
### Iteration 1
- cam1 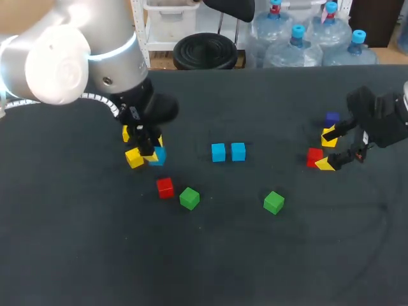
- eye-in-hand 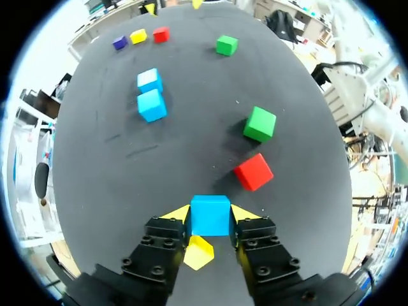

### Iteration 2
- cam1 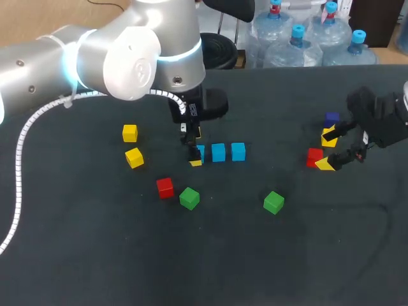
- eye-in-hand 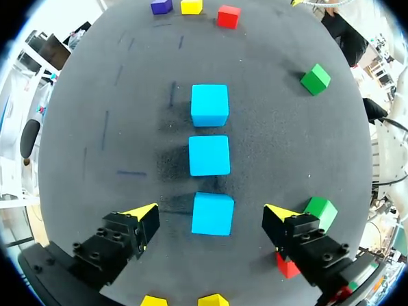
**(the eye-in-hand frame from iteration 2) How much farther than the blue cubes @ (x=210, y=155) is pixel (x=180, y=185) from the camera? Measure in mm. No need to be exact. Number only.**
27

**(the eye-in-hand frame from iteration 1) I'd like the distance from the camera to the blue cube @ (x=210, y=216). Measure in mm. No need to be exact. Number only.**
93

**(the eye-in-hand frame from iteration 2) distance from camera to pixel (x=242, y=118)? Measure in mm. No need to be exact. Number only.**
141

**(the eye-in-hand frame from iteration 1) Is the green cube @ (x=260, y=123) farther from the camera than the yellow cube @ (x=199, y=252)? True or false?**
True.

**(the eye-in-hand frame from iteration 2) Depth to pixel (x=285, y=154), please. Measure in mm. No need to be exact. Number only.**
136

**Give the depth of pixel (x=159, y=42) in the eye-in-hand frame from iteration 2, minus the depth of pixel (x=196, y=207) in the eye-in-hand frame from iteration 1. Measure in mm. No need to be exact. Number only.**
62

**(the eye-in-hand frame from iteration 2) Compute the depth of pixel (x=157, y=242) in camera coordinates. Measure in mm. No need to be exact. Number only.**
125

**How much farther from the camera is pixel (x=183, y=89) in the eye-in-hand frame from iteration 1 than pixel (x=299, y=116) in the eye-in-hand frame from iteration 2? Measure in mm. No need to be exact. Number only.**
41

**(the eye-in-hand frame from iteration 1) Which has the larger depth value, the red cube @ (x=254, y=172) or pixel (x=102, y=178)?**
pixel (x=102, y=178)

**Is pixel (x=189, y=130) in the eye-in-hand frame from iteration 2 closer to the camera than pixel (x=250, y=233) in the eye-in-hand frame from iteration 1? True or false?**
False.

